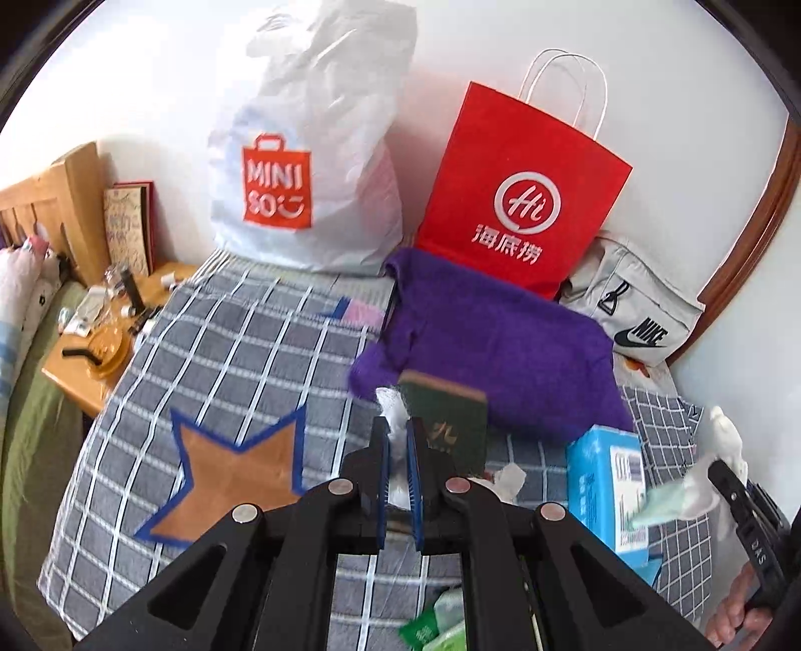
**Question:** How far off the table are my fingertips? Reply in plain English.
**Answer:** To bring its tips level with the table, the hand must descend 13.5 centimetres.

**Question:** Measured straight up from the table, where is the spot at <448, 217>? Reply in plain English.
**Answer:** The spot at <448, 217> is 9.4 centimetres above the table.

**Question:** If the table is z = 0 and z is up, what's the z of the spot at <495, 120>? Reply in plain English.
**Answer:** Measured up from the table, the spot at <495, 120> is at 23.5 centimetres.

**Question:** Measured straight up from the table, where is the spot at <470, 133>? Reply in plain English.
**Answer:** Relative to the table, the height of the spot at <470, 133> is 20.9 centimetres.

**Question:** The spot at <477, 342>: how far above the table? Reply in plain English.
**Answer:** The spot at <477, 342> is 0.0 centimetres above the table.

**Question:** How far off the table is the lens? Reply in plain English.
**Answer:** The lens's height over the table is 25.6 centimetres.

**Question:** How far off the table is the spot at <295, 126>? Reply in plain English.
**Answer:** Measured up from the table, the spot at <295, 126> is at 19.0 centimetres.

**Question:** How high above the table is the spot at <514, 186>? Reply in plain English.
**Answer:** The spot at <514, 186> is 16.8 centimetres above the table.

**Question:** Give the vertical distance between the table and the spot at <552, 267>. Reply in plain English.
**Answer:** The spot at <552, 267> is 8.4 centimetres above the table.

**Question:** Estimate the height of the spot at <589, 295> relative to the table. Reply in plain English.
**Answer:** The spot at <589, 295> is 6.2 centimetres above the table.

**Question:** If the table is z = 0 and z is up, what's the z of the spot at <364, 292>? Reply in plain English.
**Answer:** Relative to the table, the height of the spot at <364, 292> is 0.0 centimetres.

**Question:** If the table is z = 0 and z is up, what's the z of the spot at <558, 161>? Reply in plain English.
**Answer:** The spot at <558, 161> is 22.3 centimetres above the table.

